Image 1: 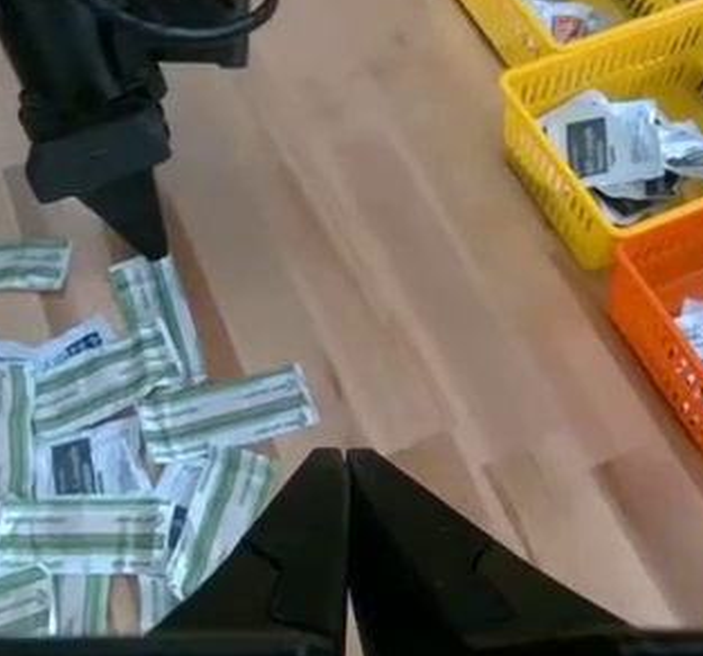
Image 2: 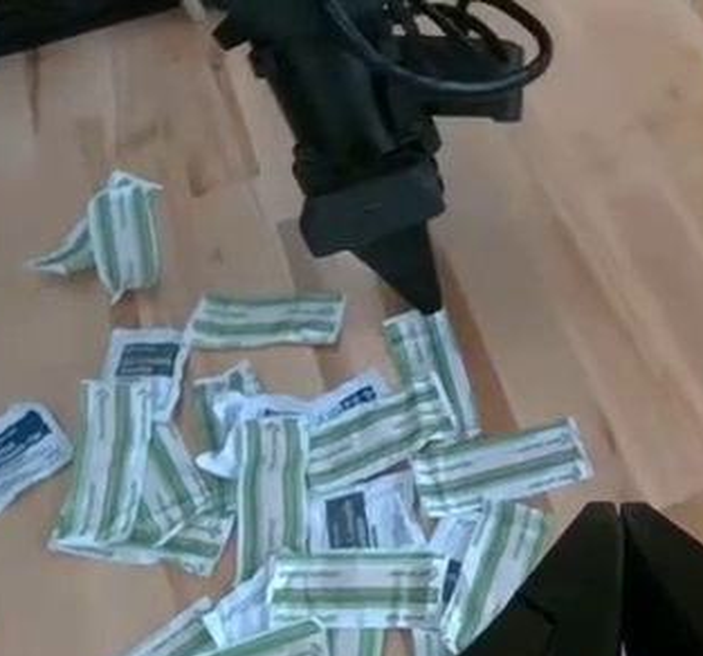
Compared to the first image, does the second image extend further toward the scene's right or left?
left

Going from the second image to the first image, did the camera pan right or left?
right

